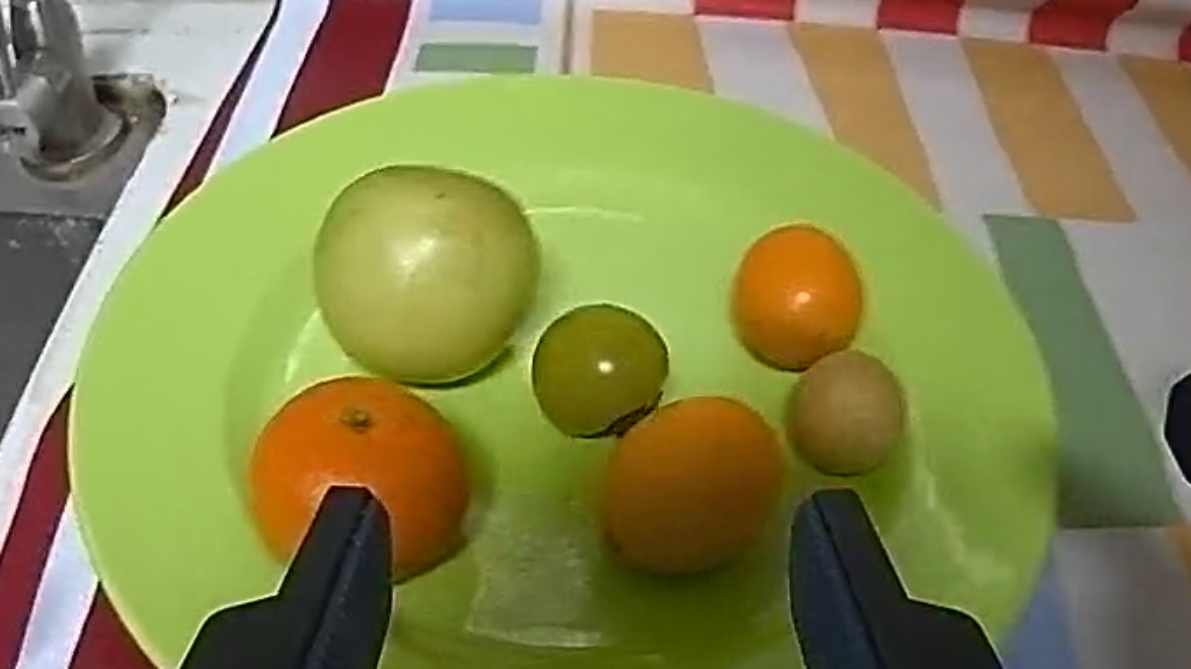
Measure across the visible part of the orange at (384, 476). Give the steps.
Physical size ≈ 4.1 cm
Edge pixels: (251, 459), (469, 487)
Apparent size = √((469 - 251)² + (487 - 459)²) = 220 px
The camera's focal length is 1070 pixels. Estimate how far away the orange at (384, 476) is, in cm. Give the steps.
Depth = focal length × physical size / apparent size = 1070 × 4.1 / 220 = 19.9 cm
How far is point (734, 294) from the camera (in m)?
0.249
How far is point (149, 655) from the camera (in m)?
0.171
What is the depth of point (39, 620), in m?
0.193
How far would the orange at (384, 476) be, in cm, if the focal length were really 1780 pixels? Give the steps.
Depth = focal length × physical size / apparent size = 1780 × 4.1 / 220 = 33.2 cm
